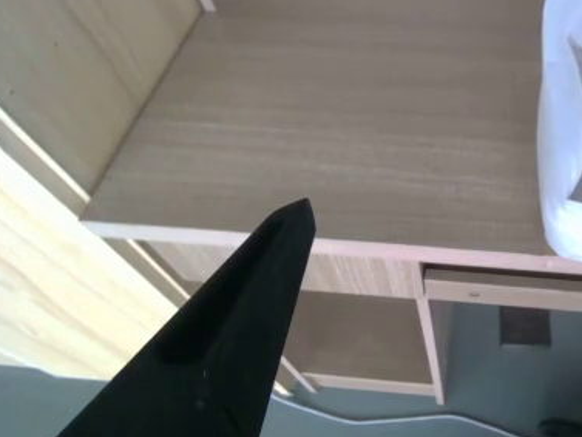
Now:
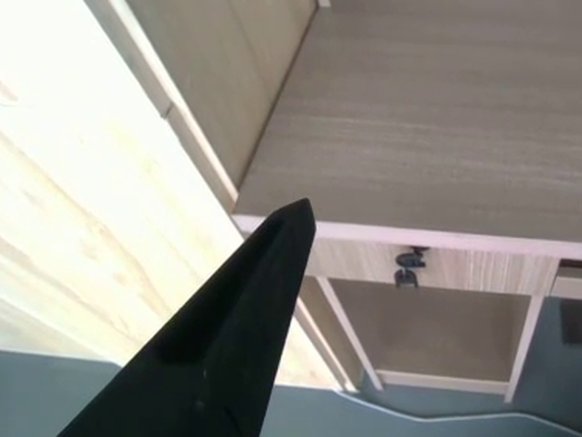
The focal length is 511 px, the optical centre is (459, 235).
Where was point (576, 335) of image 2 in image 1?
[512, 337]
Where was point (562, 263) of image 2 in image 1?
[425, 266]
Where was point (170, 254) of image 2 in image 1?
[45, 259]
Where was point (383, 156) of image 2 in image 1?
[239, 161]
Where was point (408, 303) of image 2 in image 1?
[339, 306]
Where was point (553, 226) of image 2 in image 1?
[396, 228]
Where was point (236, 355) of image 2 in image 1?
on the gripper
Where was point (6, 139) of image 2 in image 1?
out of view
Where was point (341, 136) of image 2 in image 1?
[201, 141]
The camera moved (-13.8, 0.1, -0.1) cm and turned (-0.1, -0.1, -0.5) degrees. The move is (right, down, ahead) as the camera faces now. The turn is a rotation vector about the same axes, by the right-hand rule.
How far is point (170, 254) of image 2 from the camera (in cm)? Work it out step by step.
Match in image 1: (45, 259)
Lens distortion: small
With the camera's turn undone = (45, 259) rotated by (0.1, 0.1, 0.5) degrees = (46, 254)
Shift in x = 46 - 170 = -124 px
Pixels from centre = 46 - 459 = -413 px
Depth = (focal length * move right - pixels from centre * move ahead) / shift = (511 * (-13.8) - (-413) * (-0.1)) / (-124) = (-7051.8 - 41.3) / (-124) = -7093.1 / (-124) = 57.2 cm
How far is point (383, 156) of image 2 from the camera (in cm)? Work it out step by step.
Match in image 1: (239, 161)
Lens distortion: small
With the camera's turn undone = (239, 161) rotated by (0.1, 0.1, 0.5) degrees = (241, 158)
Shift in x = 241 - 383 = -142 px
Pixels from centre = 241 - 459 = -218 px
Depth = (focal length * move right - pixels from centre * move ahead) / shift = (511 * (-13.8) - (-218) * (-0.1)) / (-142) = (-7051.8 - 21.8) / (-142) = -7073.6 / (-142) = 49.8 cm
